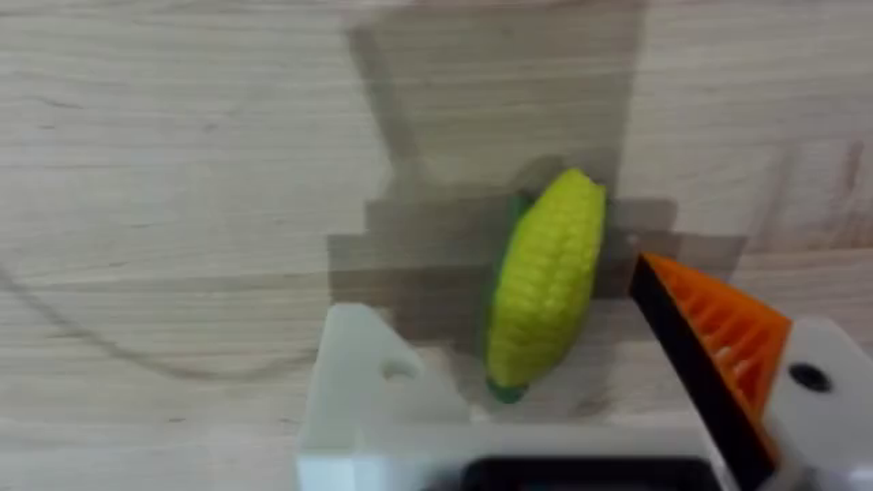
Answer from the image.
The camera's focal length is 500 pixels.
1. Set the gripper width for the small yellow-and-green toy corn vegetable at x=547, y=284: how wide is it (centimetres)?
3.3
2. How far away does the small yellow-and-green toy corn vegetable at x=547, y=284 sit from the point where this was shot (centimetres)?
16.4
